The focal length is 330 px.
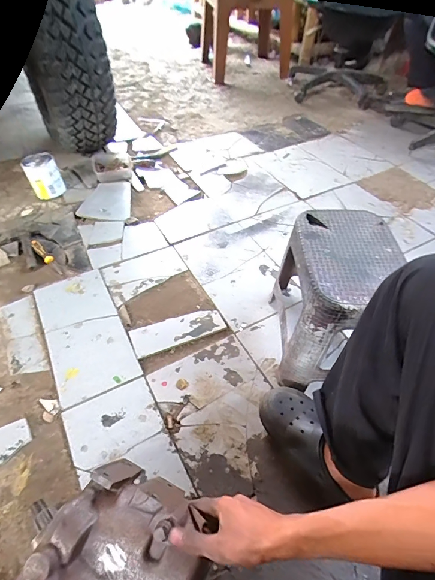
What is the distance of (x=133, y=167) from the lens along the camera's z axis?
1.364 meters

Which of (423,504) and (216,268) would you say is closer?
(423,504)

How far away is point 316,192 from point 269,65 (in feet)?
4.731

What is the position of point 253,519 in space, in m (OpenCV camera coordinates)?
(0.041, 0.264, 0.386)

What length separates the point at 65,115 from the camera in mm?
1153

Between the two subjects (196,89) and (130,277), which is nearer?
(130,277)

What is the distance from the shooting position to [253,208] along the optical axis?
48.54 inches

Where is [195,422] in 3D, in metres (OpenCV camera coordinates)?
(-0.048, 0.289, 0.734)

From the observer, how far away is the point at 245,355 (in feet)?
2.743

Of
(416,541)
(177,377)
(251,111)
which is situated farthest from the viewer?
(251,111)

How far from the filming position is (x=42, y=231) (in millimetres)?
1129

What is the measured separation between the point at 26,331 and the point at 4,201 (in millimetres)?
632

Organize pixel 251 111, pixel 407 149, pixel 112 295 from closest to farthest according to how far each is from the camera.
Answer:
pixel 112 295
pixel 407 149
pixel 251 111

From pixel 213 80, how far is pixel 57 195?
52.78 inches

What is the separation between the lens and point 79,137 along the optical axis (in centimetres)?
126.1

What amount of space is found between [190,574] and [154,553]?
0.052 meters

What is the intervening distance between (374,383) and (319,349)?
237 millimetres

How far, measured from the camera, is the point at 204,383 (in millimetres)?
790

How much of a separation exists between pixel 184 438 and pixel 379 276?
0.511 metres

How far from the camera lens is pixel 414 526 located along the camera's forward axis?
12.15 inches

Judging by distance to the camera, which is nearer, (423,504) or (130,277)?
(423,504)

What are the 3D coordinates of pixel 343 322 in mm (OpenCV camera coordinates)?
(224, 57, 595)

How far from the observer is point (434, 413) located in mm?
350
